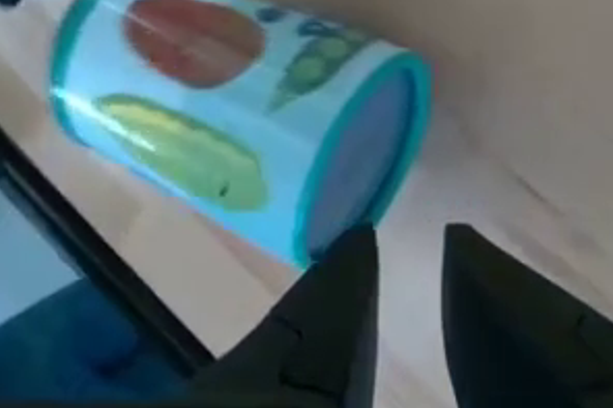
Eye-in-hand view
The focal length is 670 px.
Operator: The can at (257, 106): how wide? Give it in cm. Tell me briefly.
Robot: A gripper closing on the can at (257, 106) needs an opening of about 5.1 cm.
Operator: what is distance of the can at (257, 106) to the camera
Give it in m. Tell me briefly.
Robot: From the lens, the can at (257, 106) is about 0.143 m away.
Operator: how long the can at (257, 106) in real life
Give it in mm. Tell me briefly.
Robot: In real life, the can at (257, 106) is about 94 mm long.
